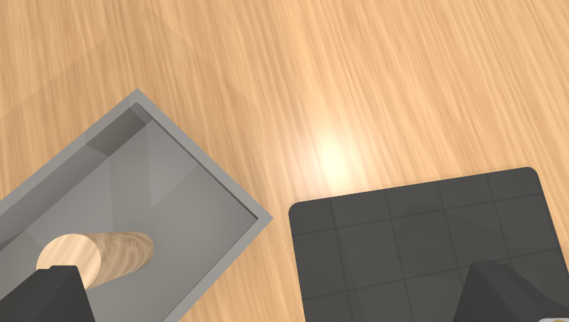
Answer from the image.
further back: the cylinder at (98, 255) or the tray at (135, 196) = tray
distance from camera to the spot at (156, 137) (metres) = 0.250
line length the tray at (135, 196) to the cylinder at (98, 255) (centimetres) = 9.6
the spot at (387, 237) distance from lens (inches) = 10.1
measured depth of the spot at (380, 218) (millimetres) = 260
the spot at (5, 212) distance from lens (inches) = 7.6
